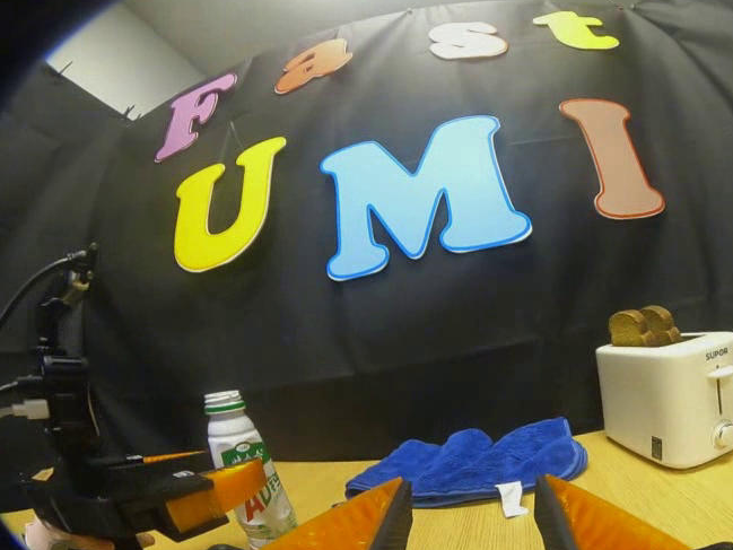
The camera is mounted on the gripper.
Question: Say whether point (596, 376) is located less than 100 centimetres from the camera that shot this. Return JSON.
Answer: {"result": true}

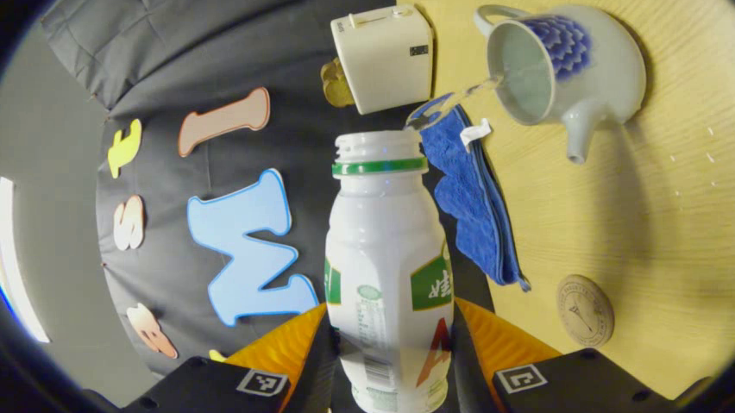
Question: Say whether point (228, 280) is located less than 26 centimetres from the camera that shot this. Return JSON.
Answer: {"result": false}

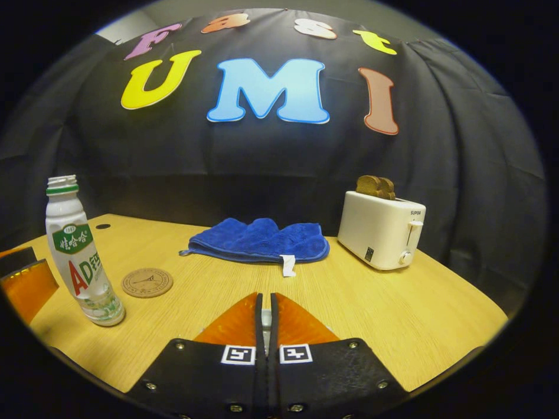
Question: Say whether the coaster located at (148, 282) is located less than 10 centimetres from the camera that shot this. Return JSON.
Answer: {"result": false}

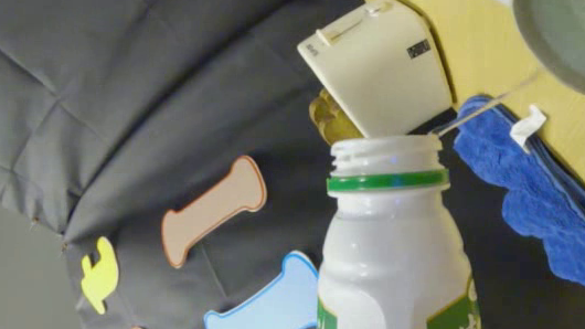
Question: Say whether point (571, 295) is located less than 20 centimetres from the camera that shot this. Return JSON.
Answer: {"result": false}

